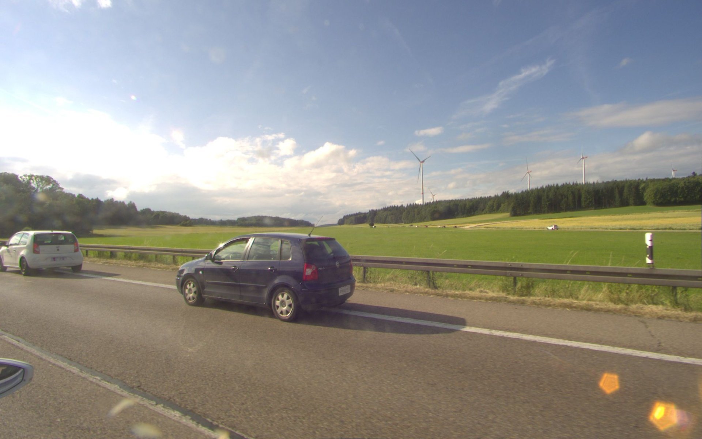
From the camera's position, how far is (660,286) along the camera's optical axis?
21.4 ft

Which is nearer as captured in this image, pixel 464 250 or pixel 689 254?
pixel 689 254

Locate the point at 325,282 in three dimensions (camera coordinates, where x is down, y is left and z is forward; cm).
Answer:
(88, 43, 580)

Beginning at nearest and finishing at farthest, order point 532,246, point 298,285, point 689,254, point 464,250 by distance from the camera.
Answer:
point 298,285 → point 689,254 → point 464,250 → point 532,246

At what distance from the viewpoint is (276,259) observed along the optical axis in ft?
22.8

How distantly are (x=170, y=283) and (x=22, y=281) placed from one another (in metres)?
4.29

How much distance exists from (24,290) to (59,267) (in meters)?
6.33

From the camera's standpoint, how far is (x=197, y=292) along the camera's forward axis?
276 inches

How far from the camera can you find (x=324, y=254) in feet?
21.3

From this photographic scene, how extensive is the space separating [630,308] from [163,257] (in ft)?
54.0

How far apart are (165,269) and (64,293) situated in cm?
519

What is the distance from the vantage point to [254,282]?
6.26 m

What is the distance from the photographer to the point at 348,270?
21.0ft

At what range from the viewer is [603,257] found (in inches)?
1433

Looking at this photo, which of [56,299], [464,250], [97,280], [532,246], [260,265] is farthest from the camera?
[532,246]

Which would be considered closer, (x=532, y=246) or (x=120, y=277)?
(x=120, y=277)

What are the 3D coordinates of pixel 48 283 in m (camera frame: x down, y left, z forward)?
(1.52, 8.35, 9.90)

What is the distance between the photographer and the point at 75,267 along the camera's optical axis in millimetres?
13204

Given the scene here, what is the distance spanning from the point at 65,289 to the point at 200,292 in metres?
4.61

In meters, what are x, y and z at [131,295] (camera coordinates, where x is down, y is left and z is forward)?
(1.53, 5.08, 8.30)

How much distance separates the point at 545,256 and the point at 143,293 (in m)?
39.7

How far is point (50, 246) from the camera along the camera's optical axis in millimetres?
12183

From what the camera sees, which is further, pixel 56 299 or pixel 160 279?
pixel 160 279
